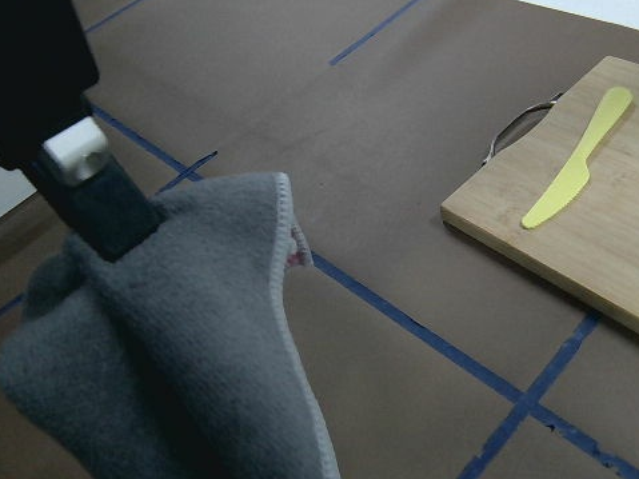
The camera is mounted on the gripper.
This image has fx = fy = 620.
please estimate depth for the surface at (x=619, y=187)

45.5 cm

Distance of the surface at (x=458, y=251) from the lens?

47.4 cm

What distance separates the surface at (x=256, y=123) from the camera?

65.7 cm

